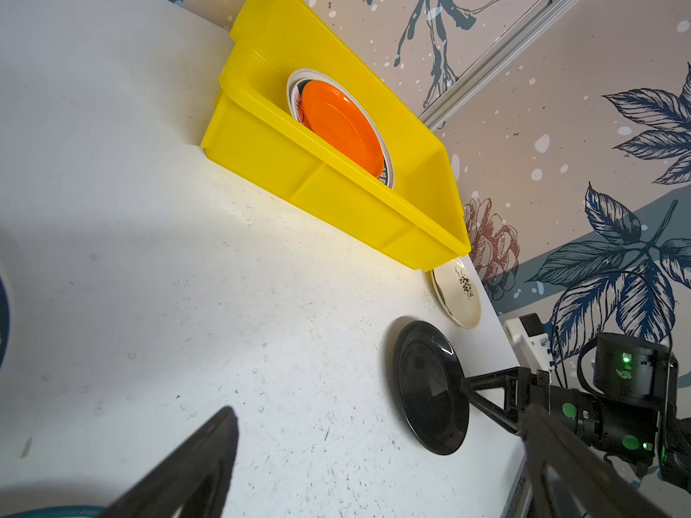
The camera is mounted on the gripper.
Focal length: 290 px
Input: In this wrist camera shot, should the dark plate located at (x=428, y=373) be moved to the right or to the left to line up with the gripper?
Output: Left
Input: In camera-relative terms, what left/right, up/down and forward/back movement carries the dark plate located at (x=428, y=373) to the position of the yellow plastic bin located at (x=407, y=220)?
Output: Left by 3.0 centimetres, then up by 19.1 centimetres, then back by 2.1 centimetres
